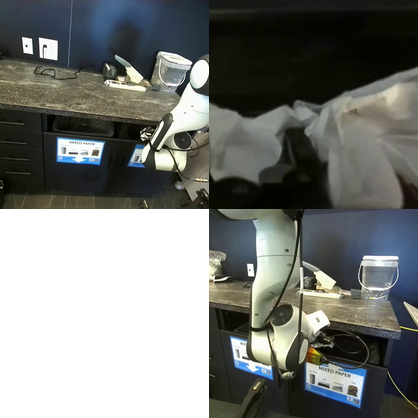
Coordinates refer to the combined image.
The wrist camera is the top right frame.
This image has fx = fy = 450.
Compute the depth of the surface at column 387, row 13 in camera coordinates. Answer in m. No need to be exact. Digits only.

0.18

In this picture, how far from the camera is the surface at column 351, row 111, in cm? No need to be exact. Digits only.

15

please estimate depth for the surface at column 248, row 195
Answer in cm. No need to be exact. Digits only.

11

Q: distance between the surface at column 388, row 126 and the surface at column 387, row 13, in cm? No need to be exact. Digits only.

5

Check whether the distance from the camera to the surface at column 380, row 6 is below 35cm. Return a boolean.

true

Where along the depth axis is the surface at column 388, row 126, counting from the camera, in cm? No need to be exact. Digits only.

16

